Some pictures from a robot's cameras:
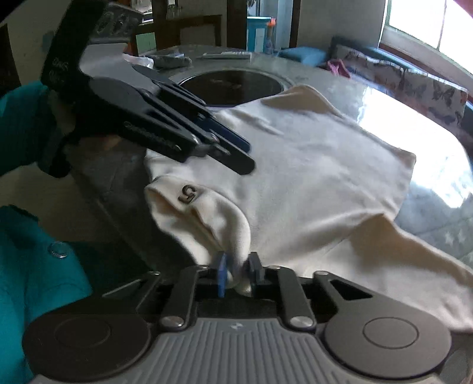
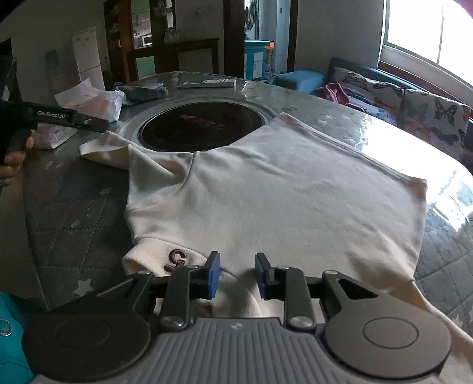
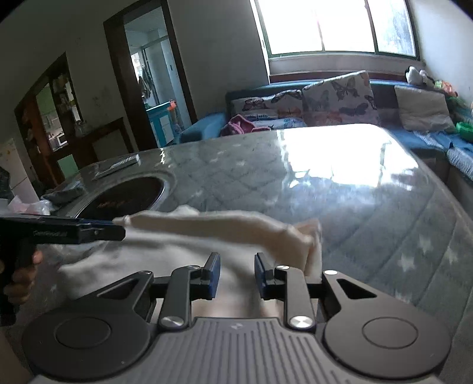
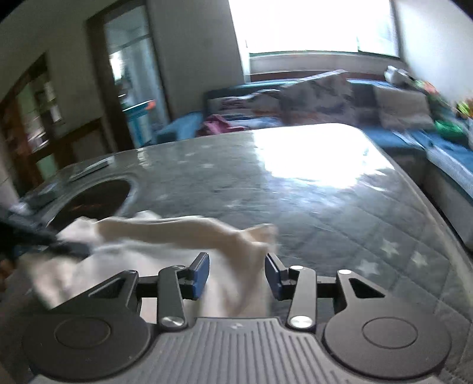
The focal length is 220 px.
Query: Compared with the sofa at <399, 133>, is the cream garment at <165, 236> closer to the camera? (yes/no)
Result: yes
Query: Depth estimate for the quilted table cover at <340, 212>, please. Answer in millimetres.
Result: 240 mm
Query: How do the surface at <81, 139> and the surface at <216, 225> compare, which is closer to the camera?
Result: the surface at <216, 225>
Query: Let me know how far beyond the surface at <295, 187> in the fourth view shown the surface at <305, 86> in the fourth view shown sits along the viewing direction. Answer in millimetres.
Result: 1225 mm
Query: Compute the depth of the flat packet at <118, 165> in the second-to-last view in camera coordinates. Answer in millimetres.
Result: 609 mm
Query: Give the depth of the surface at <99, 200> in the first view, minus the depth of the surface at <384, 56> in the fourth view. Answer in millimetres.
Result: -1560 mm
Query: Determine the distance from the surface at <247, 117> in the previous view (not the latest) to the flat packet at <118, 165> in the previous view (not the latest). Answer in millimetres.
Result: 1317 mm
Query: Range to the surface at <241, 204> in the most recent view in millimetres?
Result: 289 mm
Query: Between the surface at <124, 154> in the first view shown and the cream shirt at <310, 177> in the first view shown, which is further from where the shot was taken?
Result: the surface at <124, 154> in the first view shown
